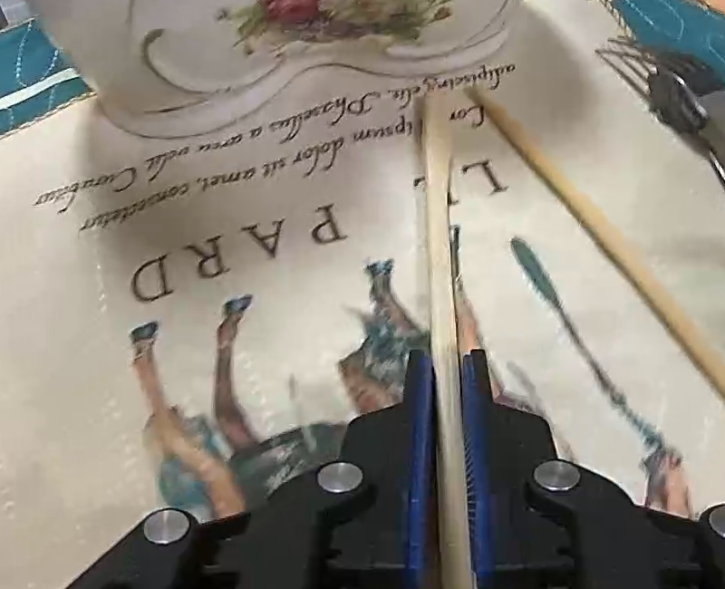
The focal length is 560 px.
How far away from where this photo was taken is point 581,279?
14.1 centimetres

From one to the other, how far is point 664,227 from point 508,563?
119 mm

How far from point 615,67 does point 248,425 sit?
0.175 meters

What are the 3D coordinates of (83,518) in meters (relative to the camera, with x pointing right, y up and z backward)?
(-0.070, -0.056, -0.117)

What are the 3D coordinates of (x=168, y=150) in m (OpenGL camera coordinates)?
(-0.064, 0.044, -0.168)

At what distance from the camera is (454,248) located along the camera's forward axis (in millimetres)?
147

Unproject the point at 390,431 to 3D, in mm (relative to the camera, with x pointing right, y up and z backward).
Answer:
(4, -24, -96)

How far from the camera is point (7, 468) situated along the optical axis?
0.122 m

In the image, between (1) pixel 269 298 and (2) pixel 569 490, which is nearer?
(2) pixel 569 490

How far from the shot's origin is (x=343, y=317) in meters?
0.139

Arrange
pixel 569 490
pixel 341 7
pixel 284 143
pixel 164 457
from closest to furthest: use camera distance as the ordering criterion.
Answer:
1. pixel 569 490
2. pixel 164 457
3. pixel 341 7
4. pixel 284 143

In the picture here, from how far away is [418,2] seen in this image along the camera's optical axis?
0.143 m

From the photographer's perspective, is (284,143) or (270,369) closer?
(270,369)

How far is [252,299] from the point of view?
0.142 m

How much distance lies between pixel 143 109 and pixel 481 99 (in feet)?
0.364

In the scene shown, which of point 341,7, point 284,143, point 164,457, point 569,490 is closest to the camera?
point 569,490

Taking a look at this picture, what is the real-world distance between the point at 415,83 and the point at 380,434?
0.126 m

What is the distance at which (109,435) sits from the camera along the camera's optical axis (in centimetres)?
12.7

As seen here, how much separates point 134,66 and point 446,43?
0.097 metres

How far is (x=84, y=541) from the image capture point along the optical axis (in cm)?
11.4

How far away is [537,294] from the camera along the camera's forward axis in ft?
0.458

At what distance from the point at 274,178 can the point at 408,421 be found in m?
0.093
